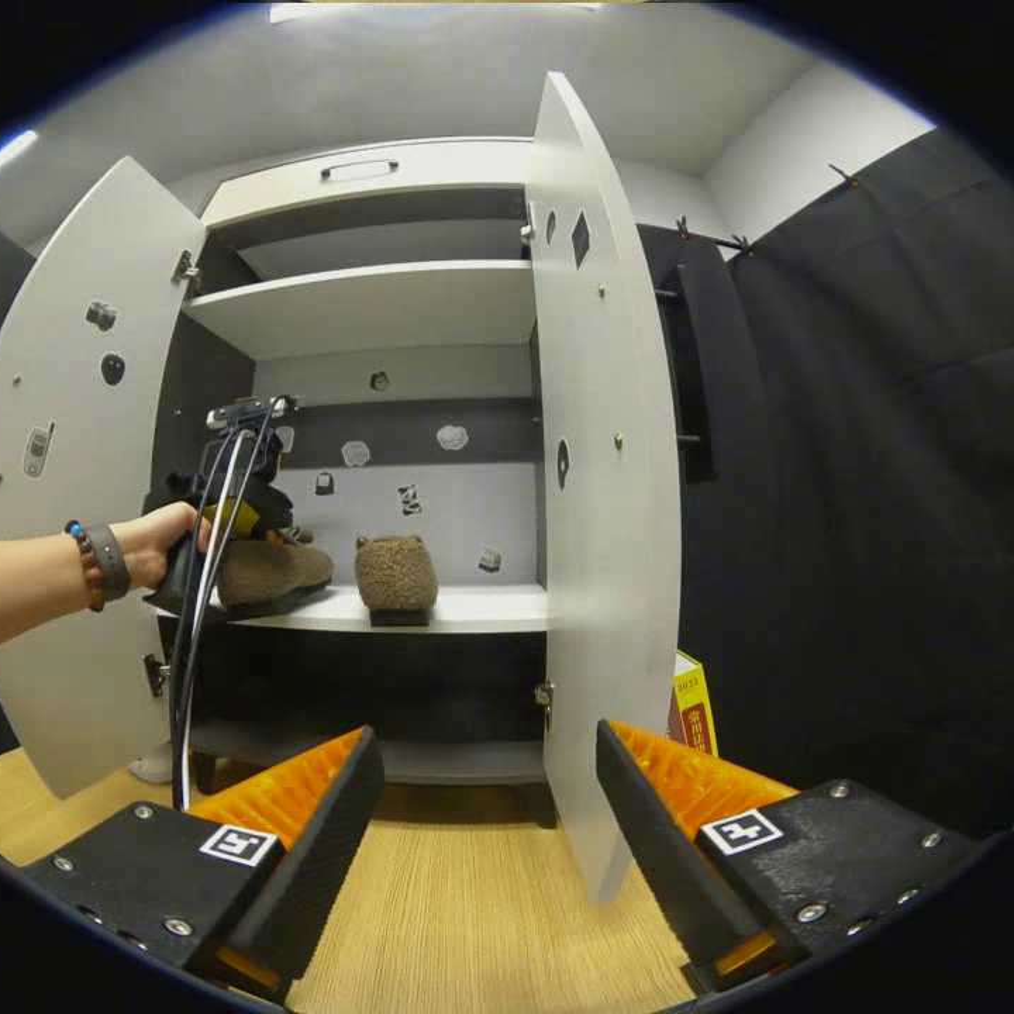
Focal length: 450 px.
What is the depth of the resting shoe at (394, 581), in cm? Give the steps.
True size: about 7.5 cm
Edge pixels: (357, 583), (437, 579)
Size in pixels = sqrt((437 - 357)^2 + (583 - 579)^2) = 80 px
Distance from the camera = focal length * true size / size in pixels = 450 * 7.5 / 80 = 42.2 cm
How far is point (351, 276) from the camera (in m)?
0.467
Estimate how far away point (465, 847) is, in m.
0.412
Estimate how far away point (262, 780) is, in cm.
9.7
